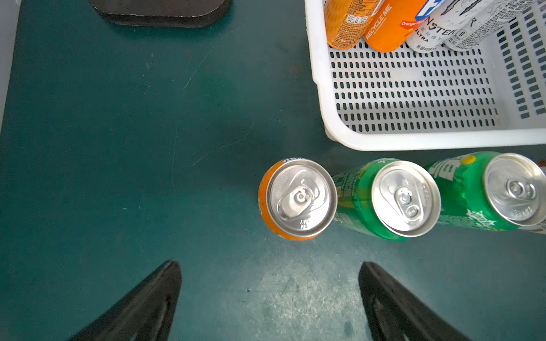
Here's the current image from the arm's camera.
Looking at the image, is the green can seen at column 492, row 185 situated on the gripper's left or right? right
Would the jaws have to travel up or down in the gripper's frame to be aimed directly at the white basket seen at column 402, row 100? up
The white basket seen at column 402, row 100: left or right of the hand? right
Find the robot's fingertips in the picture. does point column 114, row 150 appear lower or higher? higher
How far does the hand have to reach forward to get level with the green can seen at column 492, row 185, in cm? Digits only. 6.6
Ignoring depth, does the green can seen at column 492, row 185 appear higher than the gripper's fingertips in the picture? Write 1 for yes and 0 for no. 1
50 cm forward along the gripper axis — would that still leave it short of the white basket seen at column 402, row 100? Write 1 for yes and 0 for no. 0
